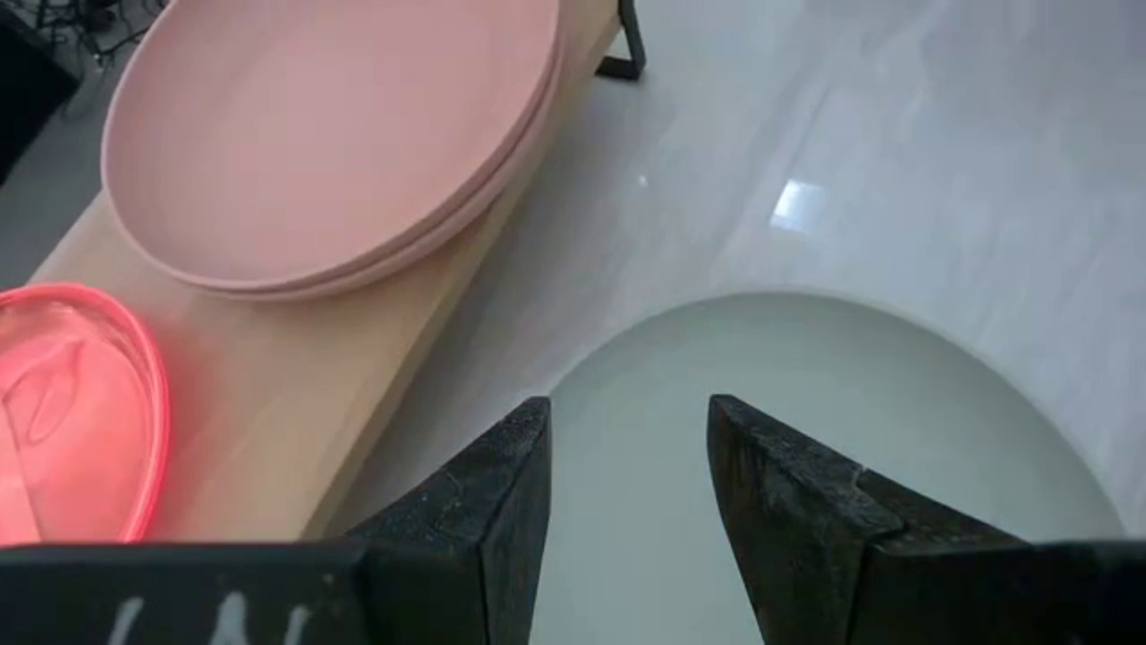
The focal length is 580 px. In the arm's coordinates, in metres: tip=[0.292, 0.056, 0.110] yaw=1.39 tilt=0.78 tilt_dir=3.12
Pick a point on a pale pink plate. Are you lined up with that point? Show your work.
Pale pink plate: pixel (316, 119)
Spot straight below the gripper: (658, 506)
Offset right in the picture: about -0.144 m
Offset up in the picture: about 0.171 m
Picture right, in the arm's axes = (cos(yaw), sin(yaw)) = (cos(1.39), sin(1.39)) = (0.180, 0.984)
Picture up, in the arm's axes = (-sin(yaw), cos(yaw)) = (-0.984, 0.180)
Move = offset right * picture right + offset up * picture up = -0.144 * (0.180, 0.984) + 0.171 * (-0.984, 0.180) = (-0.194, -0.111) m
New position = tip + move = (0.292, 0.056) + (-0.194, -0.111) = (0.098, -0.055) m
Length of the move = sqrt((-0.194)^2 + (-0.111)^2) = 0.224 m
Lined up (within 0.02 m)? 0.224 >= 0.02, so no
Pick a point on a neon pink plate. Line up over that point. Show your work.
Neon pink plate: pixel (85, 418)
Spot straight below the gripper: (658, 506)
Offset right in the picture: about -0.223 m
Offset up in the picture: about 0.035 m
Picture right, in the arm's axes = (cos(yaw), sin(yaw)) = (cos(1.39), sin(1.39)) = (0.180, 0.984)
Picture up, in the arm's axes = (-sin(yaw), cos(yaw)) = (-0.984, 0.180)
Move = offset right * picture right + offset up * picture up = -0.223 * (0.180, 0.984) + 0.035 * (-0.984, 0.180) = (-0.075, -0.213) m
New position = tip + move = (0.292, 0.056) + (-0.075, -0.213) = (0.217, -0.157) m
Length of the move = sqrt((-0.075)^2 + (-0.213)^2) = 0.226 m
Lined up to begin with (within 0.02 m)? 0.226 >= 0.02, so no
